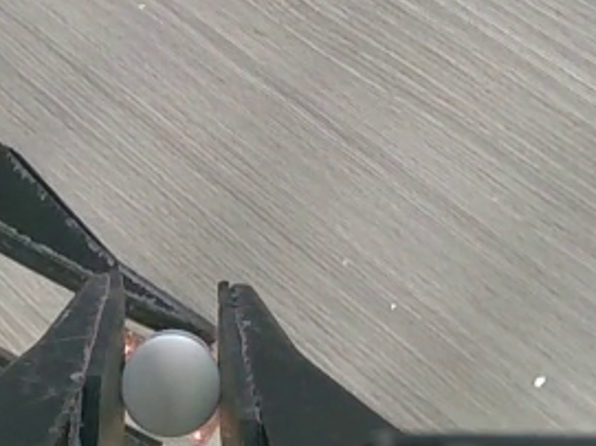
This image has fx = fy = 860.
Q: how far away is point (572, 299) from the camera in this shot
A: approximately 45.6 centimetres
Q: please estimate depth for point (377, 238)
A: approximately 47.5 centimetres
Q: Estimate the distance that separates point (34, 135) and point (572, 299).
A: approximately 32.0 centimetres
